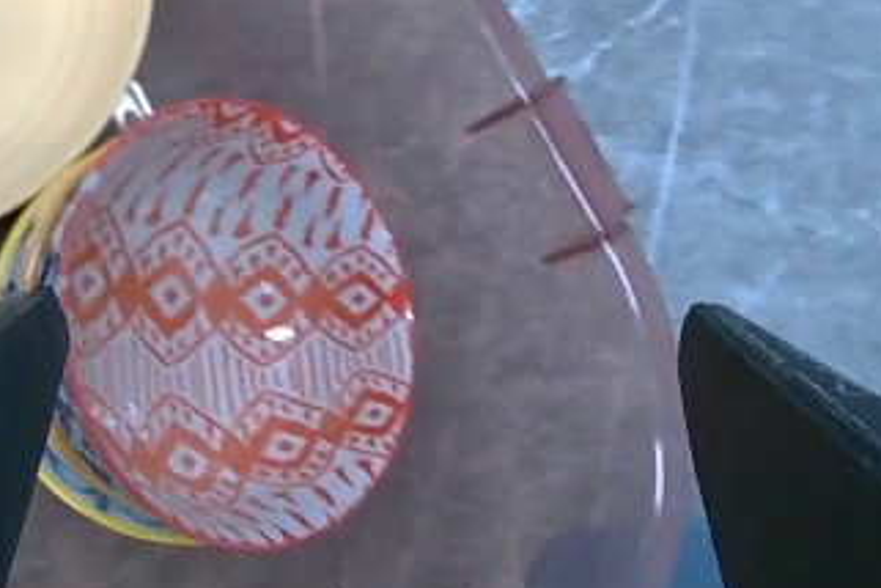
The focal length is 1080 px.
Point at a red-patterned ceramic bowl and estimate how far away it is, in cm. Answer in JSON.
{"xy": [234, 284], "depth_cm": 32.9}
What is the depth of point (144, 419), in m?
0.30
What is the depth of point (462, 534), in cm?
42.7
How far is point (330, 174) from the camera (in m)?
0.32
